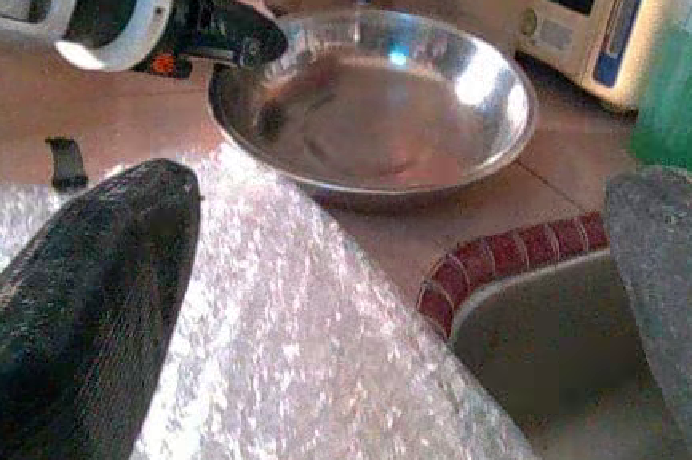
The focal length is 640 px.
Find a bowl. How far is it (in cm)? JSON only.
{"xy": [384, 109], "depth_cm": 36.4}
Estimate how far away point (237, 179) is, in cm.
28.0
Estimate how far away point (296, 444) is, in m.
0.16
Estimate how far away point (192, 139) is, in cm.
34.2
